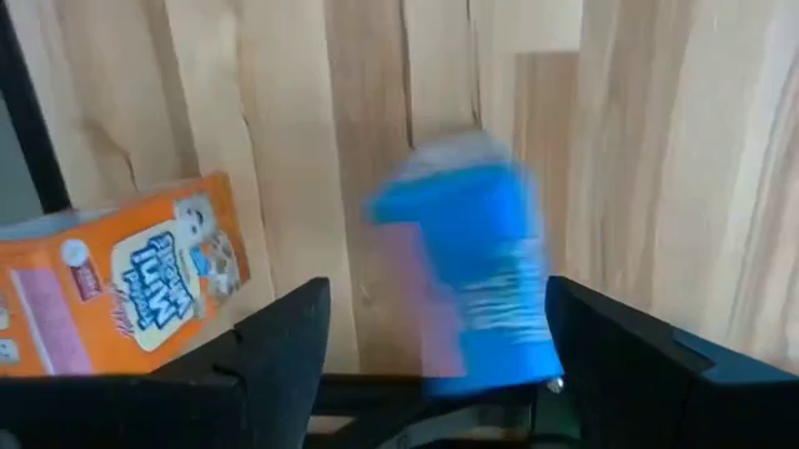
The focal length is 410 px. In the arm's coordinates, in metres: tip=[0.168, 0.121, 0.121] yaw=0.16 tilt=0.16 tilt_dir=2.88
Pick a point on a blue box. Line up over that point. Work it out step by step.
Blue box: pixel (468, 270)
Going straight down, the gripper lands at: (449, 267)
Error right in the image ≈ 0.006 m
Error up in the image ≈ -0.001 m
Image right, in the arm's axes = (cos(yaw), sin(yaw)) = (cos(0.16), sin(0.16)) = (0.987, 0.159)
Image up, in the arm's axes = (-sin(yaw), cos(yaw)) = (-0.159, 0.987)
Move = error right · image right + error up · image up = 0.006 · (0.987, 0.159) + (-0.001) · (-0.159, 0.987) = (0.006, 0.000) m
New position = tip + move = (0.168, 0.121) + (0.006, 0.000) = (0.174, 0.121) m
Length of the move = √(0.006² + 0.000²) = 0.006 m
Lined up already (within 0.02 m)? 0.006 < 0.02, so yes
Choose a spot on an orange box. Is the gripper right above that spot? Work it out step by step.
Orange box: pixel (125, 293)
Going straight down, the gripper lands at: (449, 267)
Error right in the image ≈ -0.134 m
Error up in the image ≈ -0.028 m
Image right, in the arm's axes = (cos(yaw), sin(yaw)) = (cos(0.16), sin(0.16)) = (0.987, 0.159)
Image up, in the arm's axes = (-sin(yaw), cos(yaw)) = (-0.159, 0.987)
Move = error right · image right + error up · image up = -0.134 · (0.987, 0.159) + (-0.028) · (-0.159, 0.987) = (-0.128, -0.049) m
New position = tip + move = (0.168, 0.121) + (-0.128, -0.049) = (0.040, 0.072) m
Length of the move = √((-0.128)² + (-0.049)²) = 0.137 m
Lined up (within 0.02 m)? 0.137 ≥ 0.02, so no
